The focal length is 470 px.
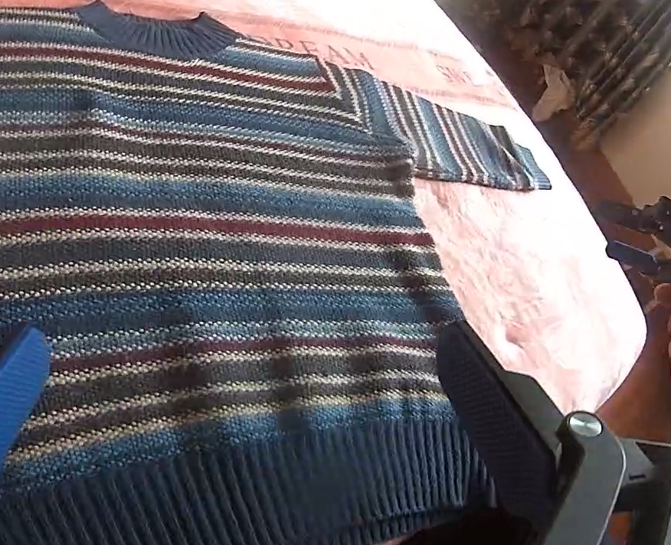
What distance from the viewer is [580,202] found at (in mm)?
848

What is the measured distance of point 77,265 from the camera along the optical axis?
0.961 ft

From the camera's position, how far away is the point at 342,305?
40.4 cm

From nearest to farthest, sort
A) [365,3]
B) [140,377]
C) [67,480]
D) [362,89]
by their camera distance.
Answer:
[67,480] < [140,377] < [362,89] < [365,3]

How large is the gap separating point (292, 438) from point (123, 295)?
155mm

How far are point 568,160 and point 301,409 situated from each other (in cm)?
255.8

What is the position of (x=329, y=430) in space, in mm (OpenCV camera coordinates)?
(-1, 117, 338)

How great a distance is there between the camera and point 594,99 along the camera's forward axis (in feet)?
7.434

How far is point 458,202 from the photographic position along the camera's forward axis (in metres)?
0.590

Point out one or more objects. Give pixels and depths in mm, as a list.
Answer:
- striped sweater [148, 233]: 335 mm

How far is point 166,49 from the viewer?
444 millimetres

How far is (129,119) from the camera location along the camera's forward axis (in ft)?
1.247

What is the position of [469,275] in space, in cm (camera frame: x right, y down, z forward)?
(15.2, 0.6, 52.1)

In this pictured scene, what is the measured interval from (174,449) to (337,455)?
118mm

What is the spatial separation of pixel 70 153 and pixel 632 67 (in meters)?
2.719

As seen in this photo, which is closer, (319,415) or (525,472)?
(525,472)

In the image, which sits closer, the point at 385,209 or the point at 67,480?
the point at 67,480

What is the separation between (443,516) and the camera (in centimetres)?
34.2
